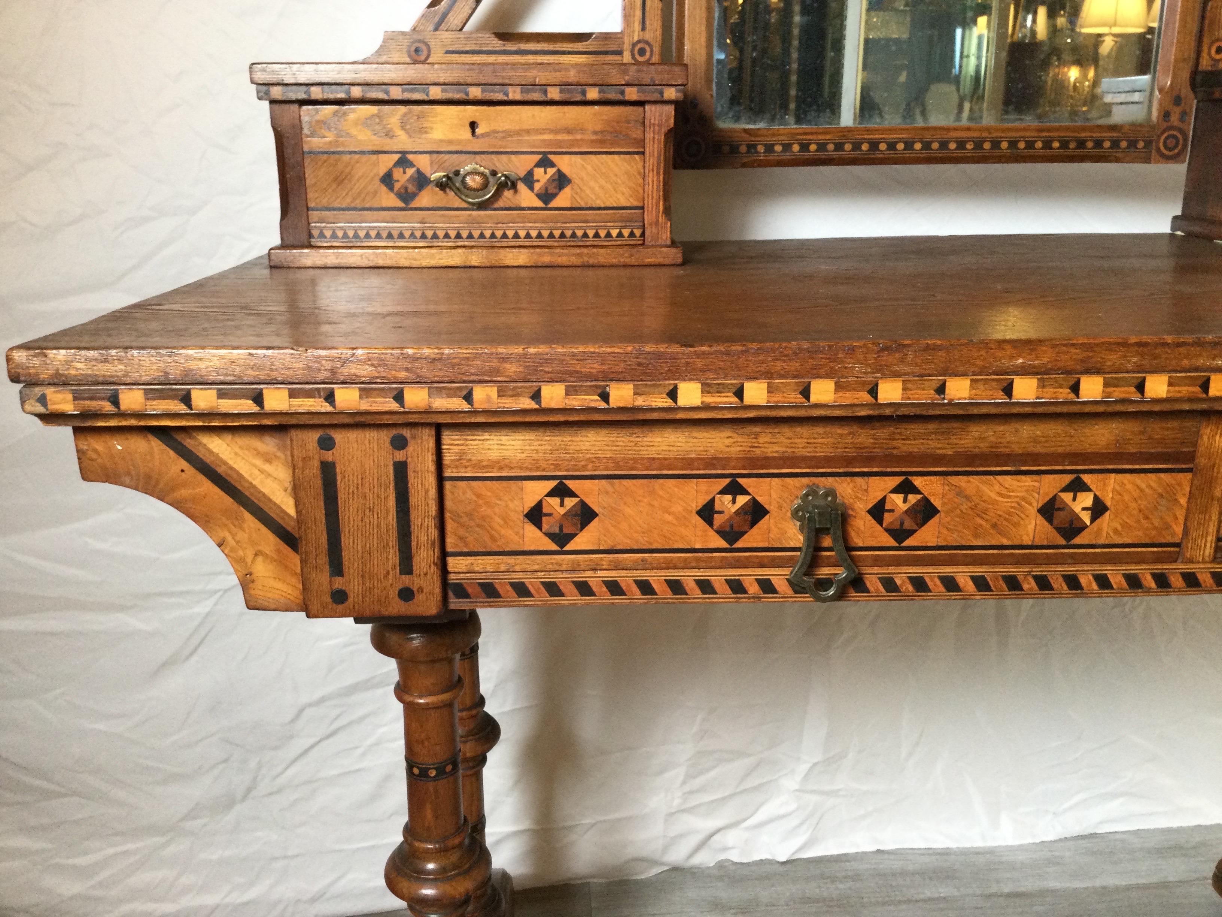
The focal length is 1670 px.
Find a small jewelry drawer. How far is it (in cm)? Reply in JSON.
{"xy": [508, 175], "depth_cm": 136.4}
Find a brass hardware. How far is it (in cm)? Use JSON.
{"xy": [815, 524], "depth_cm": 106.2}
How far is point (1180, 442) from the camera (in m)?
1.062
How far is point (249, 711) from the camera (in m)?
1.733
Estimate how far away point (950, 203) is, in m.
1.642
